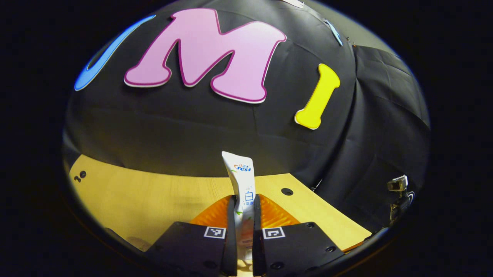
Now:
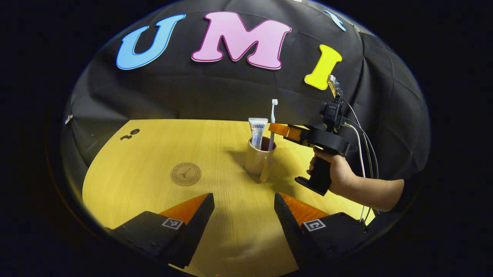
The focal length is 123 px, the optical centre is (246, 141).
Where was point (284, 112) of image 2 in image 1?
[264, 164]
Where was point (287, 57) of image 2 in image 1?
[276, 82]
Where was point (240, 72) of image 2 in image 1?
[198, 108]
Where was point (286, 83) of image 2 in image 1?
[270, 125]
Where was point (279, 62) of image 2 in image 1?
[263, 91]
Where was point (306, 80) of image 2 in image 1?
[296, 119]
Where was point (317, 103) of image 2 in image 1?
[305, 147]
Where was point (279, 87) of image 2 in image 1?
[259, 133]
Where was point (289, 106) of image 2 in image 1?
[271, 157]
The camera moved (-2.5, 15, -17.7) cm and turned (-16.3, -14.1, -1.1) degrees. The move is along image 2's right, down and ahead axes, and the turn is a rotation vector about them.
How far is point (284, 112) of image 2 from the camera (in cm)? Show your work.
Same point in image 1: (264, 164)
Lens distortion: too large to triangulate
Estimated depth ≈ 60.8 cm
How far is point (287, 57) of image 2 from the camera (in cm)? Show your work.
Same point in image 1: (276, 82)
Lens distortion: too large to triangulate
Estimated depth ≈ 38.4 cm
